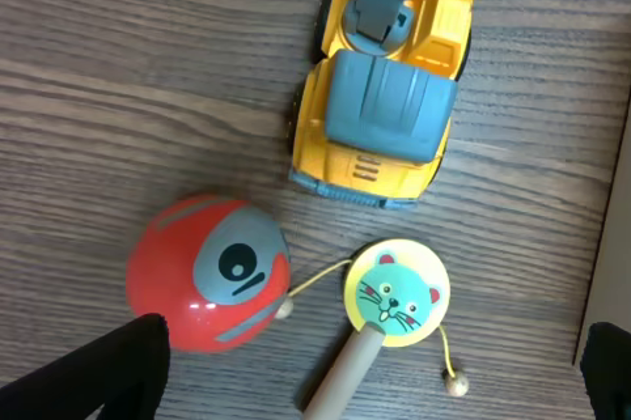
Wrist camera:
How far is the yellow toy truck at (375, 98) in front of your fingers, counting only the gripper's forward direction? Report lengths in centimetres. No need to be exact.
6 cm.
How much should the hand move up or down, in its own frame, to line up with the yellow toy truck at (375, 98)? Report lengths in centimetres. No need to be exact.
4 cm up.
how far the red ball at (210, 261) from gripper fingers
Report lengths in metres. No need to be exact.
0.07 m.
